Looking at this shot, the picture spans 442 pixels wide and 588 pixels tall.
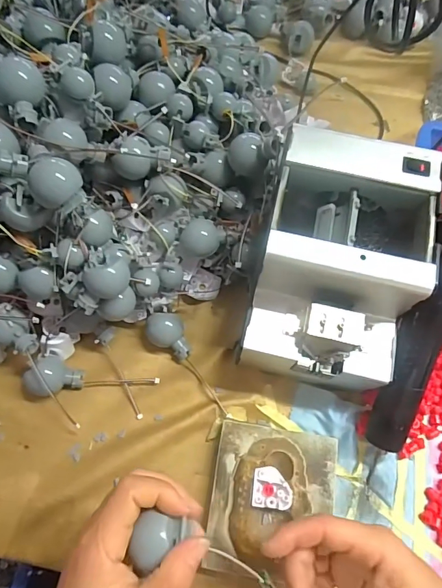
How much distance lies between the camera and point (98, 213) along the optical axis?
0.36 meters

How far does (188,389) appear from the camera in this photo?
1.341 feet

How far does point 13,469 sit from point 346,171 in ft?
1.27

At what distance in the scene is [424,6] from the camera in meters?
0.61

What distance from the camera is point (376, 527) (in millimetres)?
258

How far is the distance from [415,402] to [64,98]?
0.38 m

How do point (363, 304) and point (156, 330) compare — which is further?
point (156, 330)

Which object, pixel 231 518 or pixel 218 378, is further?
pixel 218 378

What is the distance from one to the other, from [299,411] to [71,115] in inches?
13.03

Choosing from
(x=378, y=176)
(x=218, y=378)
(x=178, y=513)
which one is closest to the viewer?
(x=178, y=513)

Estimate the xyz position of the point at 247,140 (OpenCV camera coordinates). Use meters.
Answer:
(0.023, -0.134, 0.369)

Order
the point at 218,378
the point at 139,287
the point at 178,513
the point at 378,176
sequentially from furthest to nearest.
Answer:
the point at 218,378 → the point at 139,287 → the point at 378,176 → the point at 178,513

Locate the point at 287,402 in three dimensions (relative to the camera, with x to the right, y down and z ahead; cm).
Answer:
(6.4, 10.4, 40.5)

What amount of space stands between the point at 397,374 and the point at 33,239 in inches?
12.82

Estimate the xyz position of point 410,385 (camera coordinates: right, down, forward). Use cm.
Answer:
(15.6, 7.5, 34.7)

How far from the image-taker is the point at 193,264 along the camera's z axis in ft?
1.35

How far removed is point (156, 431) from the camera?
398mm

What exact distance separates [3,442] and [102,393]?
0.320 feet

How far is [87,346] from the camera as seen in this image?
42.2 cm

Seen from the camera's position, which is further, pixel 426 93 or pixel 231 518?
pixel 426 93

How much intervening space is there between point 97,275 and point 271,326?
147mm

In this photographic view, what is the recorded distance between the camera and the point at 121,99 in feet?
1.23

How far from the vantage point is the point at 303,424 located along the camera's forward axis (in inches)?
15.71
